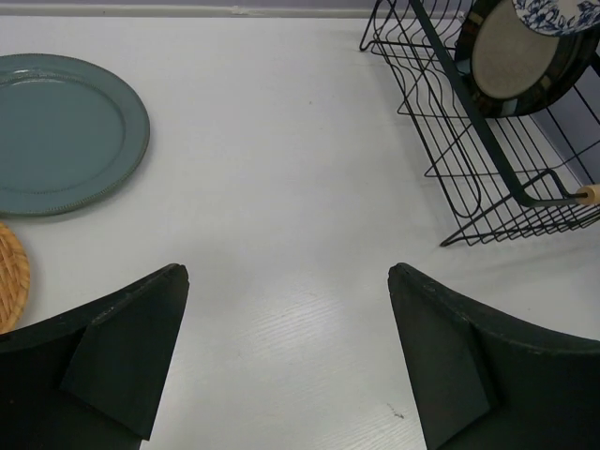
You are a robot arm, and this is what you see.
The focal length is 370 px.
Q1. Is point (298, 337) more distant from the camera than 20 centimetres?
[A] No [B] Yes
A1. [B] Yes

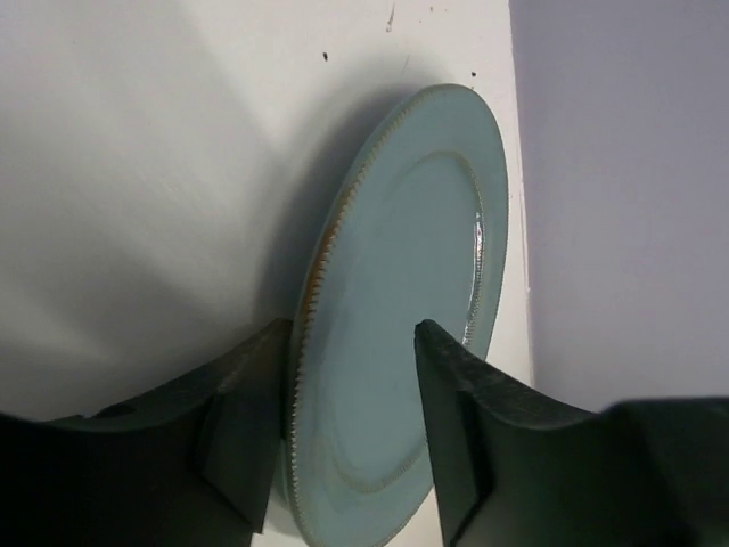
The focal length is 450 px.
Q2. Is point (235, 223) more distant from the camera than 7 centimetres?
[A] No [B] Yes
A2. [B] Yes

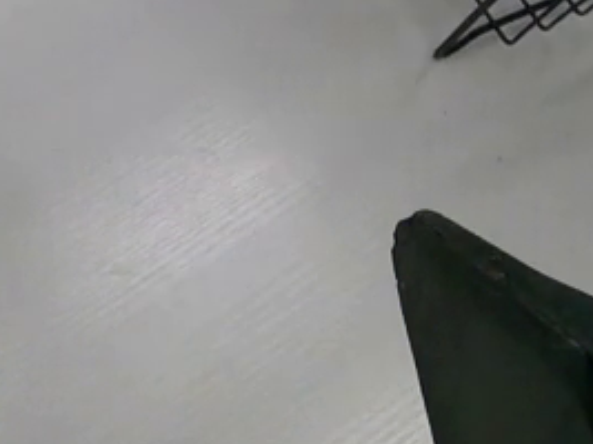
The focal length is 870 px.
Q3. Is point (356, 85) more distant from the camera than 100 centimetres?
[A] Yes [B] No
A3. [B] No

